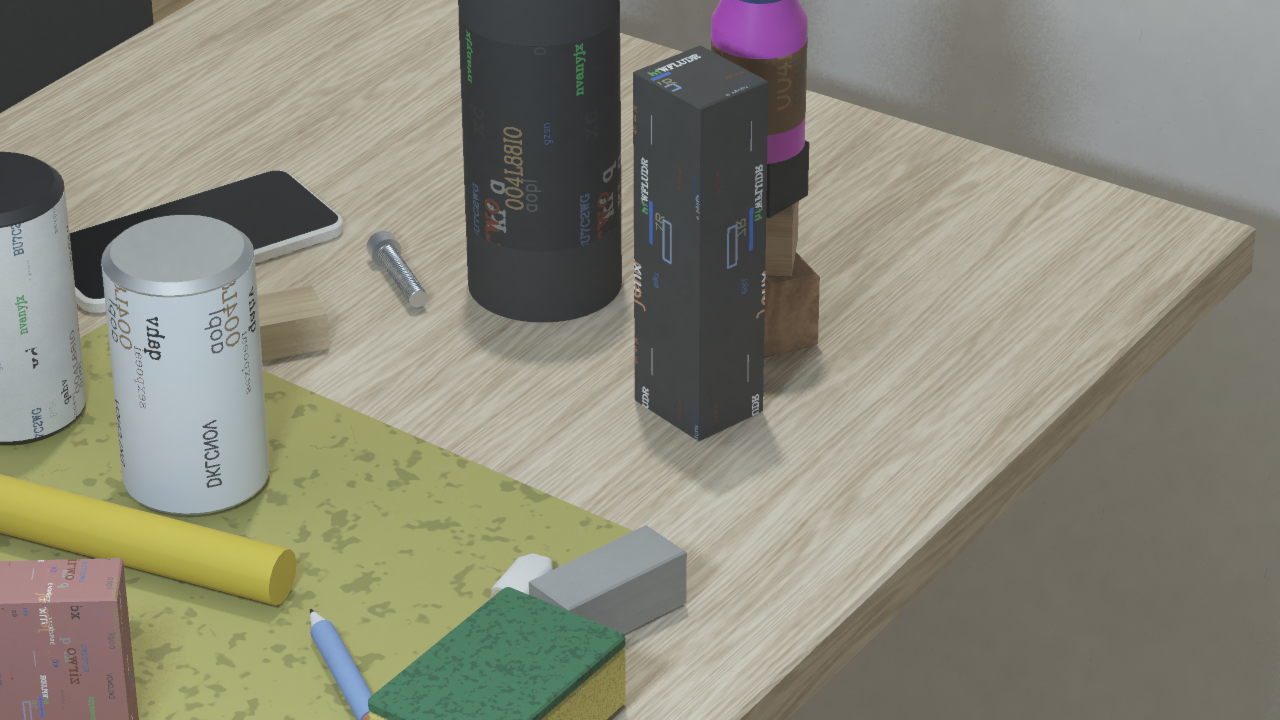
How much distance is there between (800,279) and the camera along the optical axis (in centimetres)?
169.7

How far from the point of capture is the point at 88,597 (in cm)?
140.4

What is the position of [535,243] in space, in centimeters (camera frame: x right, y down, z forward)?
(-5.0, -5.6, 171.6)

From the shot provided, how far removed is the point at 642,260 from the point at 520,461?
0.107 meters

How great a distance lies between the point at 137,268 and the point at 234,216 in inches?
10.60

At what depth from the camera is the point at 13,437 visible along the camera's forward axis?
5.388 ft

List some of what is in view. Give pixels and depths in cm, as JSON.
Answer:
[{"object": "can", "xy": [186, 364], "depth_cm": 155.2}, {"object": "box", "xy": [699, 240], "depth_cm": 159.3}]

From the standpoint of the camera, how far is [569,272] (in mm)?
1727

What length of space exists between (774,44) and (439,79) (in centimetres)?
36.9

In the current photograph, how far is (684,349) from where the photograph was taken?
1.632m

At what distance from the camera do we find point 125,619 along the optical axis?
4.697 ft

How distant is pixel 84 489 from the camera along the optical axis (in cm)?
161.9

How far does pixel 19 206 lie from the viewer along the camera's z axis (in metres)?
1.590

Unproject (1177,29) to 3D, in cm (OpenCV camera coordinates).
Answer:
(28.4, -17.5, 190.0)

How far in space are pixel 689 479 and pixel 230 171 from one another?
0.370m

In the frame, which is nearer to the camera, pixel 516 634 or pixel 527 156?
pixel 516 634

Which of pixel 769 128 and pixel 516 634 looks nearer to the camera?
pixel 516 634

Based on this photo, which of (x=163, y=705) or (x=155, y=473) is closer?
(x=163, y=705)
